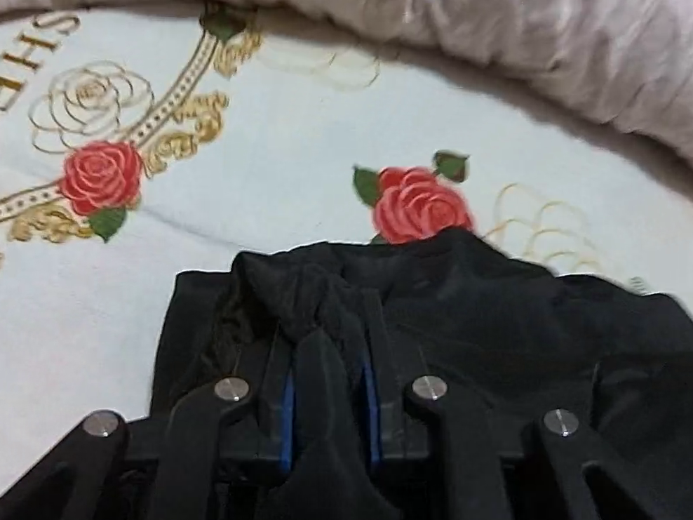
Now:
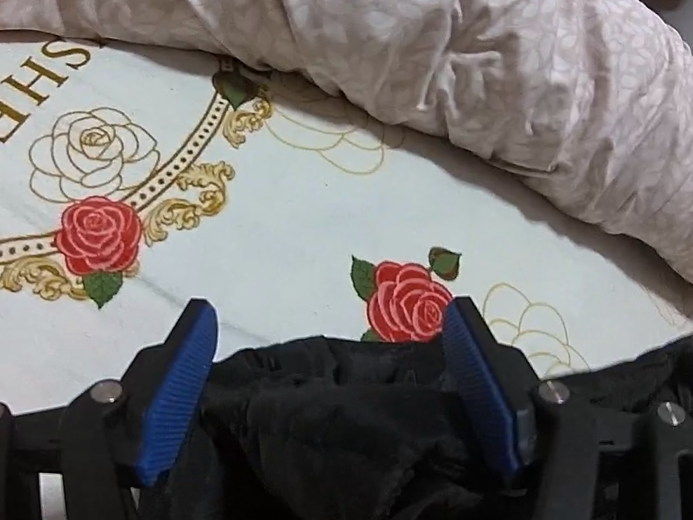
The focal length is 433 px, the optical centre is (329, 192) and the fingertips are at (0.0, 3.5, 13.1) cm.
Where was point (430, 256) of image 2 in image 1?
[435, 160]
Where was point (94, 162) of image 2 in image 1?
[91, 112]
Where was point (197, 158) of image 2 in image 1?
[190, 93]
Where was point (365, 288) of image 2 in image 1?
[370, 195]
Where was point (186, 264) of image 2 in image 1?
[187, 190]
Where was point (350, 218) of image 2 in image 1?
[348, 130]
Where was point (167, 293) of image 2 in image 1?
[169, 219]
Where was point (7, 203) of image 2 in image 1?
[12, 162]
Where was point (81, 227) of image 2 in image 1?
[83, 171]
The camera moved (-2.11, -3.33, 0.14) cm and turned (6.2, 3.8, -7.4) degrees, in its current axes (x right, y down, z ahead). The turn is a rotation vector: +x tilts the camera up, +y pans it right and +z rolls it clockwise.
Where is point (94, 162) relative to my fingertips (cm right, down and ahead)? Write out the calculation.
In image 1: (91, 112)
Lens distortion: too large to triangulate
Depth ≈ 29.3 cm
Right of the camera ≈ -17.8 cm
Down from the camera ≈ -2.3 cm
Offset = (right, down, depth) − fingertips = (-17.8, -2.3, 29.3) − (0.0, 3.5, 13.1) = (-17.8, -5.8, 16.2) cm
Between the fingers? no
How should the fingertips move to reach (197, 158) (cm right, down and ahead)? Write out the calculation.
In image 1: (190, 93)
Lens distortion: too large to triangulate
Depth ≈ 33.3 cm
Right of the camera ≈ -10.5 cm
Down from the camera ≈ -2.7 cm
Offset = (right, down, depth) − fingertips = (-10.5, -2.7, 33.3) − (0.0, 3.5, 13.1) = (-10.5, -6.2, 20.2) cm
Between the fingers? no
